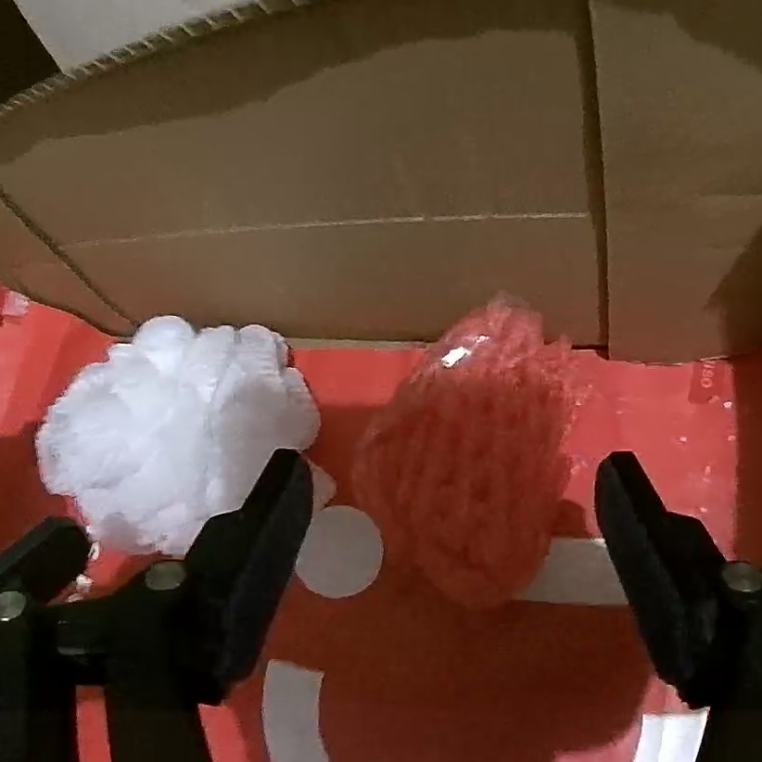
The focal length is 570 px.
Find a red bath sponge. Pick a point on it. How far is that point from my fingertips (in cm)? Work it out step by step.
Where the fingertips would meet: pixel (454, 474), depth ≈ 12.9 cm
Red bath sponge: pixel (462, 463), depth ≈ 13.4 cm
Ahead = object depth − fingertip depth = 13.4 − 12.9 = 0.5 cm
Right of the fingertips ≈ 0.2 cm
Down from the fingertips ≈ -0.1 cm
Total distance = √(ahead² + right² + down²) = √(0.5² + 0.2² + (-0.1)²) = 0.5 cm
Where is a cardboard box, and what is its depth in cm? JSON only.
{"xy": [698, 149], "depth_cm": 10.9}
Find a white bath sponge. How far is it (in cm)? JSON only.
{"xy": [163, 434], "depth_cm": 13.3}
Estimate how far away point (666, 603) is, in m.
0.07
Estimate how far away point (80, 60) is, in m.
1.19
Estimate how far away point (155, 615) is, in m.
0.06
